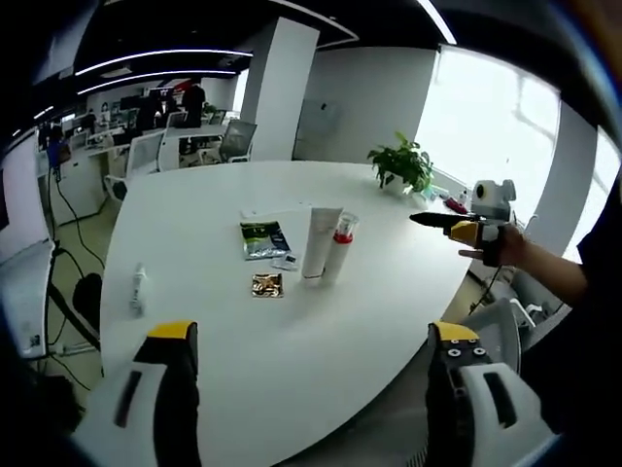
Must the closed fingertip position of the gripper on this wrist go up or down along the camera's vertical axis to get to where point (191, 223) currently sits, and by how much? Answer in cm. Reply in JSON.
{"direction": "up", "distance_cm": 8.1}

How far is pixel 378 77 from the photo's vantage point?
2.243 meters

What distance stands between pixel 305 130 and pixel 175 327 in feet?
13.127

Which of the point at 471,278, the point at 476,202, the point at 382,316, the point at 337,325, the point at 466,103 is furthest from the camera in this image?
the point at 471,278

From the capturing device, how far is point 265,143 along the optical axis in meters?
2.756

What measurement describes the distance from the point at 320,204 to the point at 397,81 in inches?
102.48

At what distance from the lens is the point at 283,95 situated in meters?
2.434

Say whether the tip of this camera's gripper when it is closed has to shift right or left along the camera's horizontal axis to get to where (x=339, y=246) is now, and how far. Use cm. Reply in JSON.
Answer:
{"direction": "right", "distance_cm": 5.0}

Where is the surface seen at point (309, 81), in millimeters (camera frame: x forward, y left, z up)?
(3164, 103, 2933)

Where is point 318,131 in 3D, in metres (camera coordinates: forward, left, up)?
(3.338, -0.060, 1.806)

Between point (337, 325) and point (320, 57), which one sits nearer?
point (337, 325)

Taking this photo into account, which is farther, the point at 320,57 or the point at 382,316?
the point at 320,57

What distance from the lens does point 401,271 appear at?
1.776 feet

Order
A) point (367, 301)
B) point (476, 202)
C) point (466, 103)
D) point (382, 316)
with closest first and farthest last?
point (476, 202) < point (382, 316) < point (367, 301) < point (466, 103)

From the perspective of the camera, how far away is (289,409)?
0.708 feet

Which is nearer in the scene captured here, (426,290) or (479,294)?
(426,290)

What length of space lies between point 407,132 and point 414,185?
1.696 meters

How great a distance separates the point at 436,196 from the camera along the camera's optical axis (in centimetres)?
147.9

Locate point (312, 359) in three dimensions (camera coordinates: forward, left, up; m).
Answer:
(0.297, 0.004, -0.211)

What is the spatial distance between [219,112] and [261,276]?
12.718ft

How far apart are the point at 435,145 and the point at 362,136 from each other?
1107mm

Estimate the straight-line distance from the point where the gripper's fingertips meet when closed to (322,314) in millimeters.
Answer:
279

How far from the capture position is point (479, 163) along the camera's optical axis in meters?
1.669

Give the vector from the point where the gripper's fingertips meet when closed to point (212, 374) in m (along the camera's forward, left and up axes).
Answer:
(0.108, 0.156, -0.167)

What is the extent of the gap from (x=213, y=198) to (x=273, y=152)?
252.2cm

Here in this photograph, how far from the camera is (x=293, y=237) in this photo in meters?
0.571

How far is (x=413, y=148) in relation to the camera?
1.043 m
